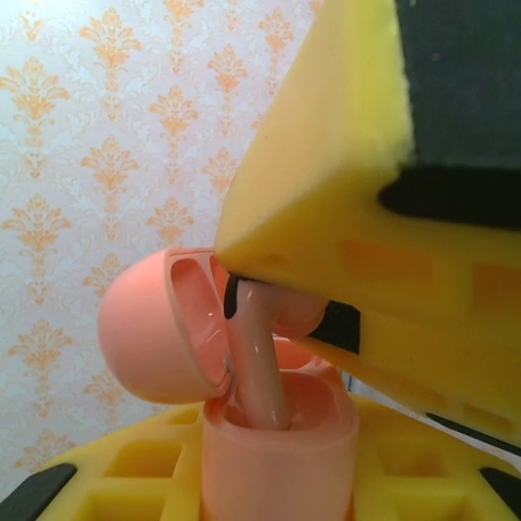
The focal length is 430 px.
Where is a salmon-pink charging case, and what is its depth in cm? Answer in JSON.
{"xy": [161, 325], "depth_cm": 5.3}
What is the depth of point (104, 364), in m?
0.483
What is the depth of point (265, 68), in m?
0.549
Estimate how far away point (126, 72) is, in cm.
43.5
